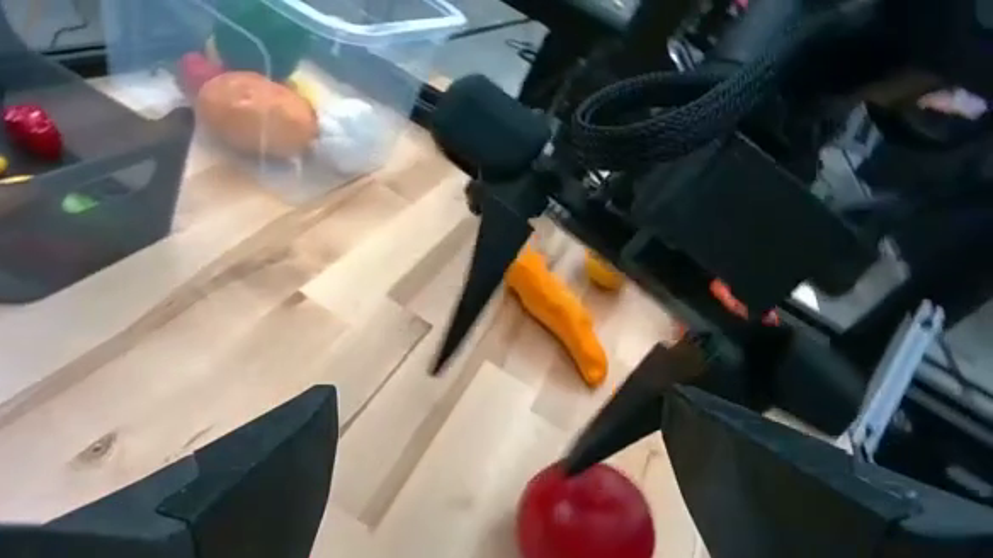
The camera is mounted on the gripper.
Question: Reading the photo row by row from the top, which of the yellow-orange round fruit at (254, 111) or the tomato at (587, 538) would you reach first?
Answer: the yellow-orange round fruit

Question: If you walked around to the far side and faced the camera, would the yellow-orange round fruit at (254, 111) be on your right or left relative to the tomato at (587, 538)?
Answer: right

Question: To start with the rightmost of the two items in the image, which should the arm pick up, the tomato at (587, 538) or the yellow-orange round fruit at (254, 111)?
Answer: the tomato

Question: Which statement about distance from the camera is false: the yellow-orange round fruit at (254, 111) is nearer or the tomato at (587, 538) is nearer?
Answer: the yellow-orange round fruit is nearer

